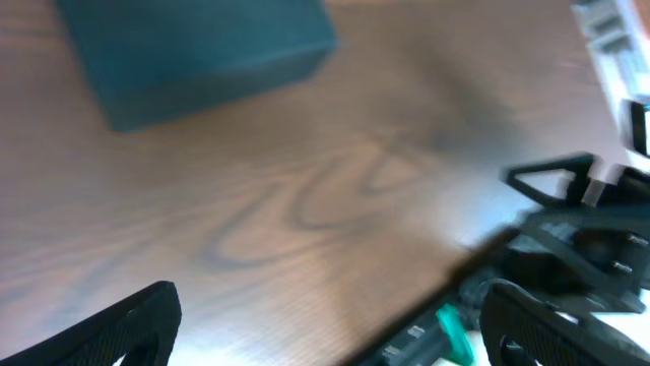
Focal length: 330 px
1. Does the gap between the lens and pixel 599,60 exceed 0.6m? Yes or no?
yes
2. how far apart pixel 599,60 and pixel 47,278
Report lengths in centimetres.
103.9
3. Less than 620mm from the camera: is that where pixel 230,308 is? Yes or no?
yes
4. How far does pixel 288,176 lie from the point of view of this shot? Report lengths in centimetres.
36.0
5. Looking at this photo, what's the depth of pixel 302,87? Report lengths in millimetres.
384
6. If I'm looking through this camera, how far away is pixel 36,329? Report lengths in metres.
0.248
